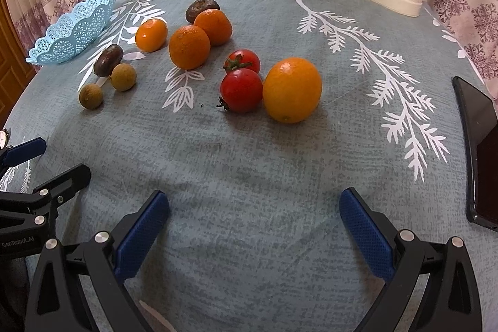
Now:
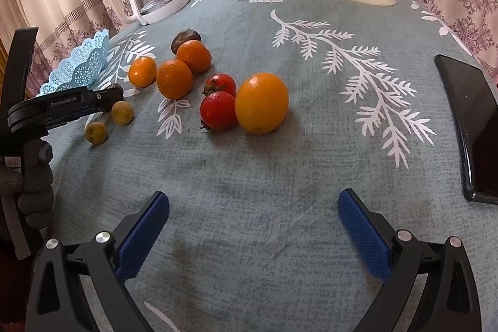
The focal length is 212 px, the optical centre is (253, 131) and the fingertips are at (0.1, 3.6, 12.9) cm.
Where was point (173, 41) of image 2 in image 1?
[189, 8]
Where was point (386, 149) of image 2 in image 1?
[408, 160]
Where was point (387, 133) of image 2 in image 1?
[409, 144]
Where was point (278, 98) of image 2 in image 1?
[312, 89]
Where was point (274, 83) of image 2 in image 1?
[310, 71]
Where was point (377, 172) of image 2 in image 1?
[397, 183]
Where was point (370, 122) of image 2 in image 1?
[394, 129]
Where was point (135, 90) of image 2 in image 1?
[139, 54]
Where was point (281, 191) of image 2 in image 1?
[306, 191]
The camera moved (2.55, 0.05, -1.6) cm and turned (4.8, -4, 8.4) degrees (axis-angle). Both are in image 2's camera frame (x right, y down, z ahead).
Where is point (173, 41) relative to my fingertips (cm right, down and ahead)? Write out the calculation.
Match in image 1: (189, 8)
Lens distortion: too large to triangulate
Depth ≈ 25.8 cm
Right of the camera ≈ -11.0 cm
Down from the camera ≈ -12.3 cm
From the fingertips = (right, down, depth) - fingertips = (-11.0, -12.3, 25.8) - (0.1, 3.6, 12.9) = (-11.1, -15.9, 12.9) cm
Is that point where the fingertips would close? no
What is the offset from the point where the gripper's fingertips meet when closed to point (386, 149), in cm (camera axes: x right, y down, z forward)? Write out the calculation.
Match in image 1: (408, 160)
Lens distortion: too large to triangulate
Depth ≈ 12.1 cm
Right of the camera ≈ 8.9 cm
Down from the camera ≈ 1.2 cm
From the fingertips = (right, down, depth) - fingertips = (8.9, 1.2, 12.1) - (0.1, 3.6, 12.9) = (8.8, -2.4, -0.8) cm
Is that point where the fingertips would close? no
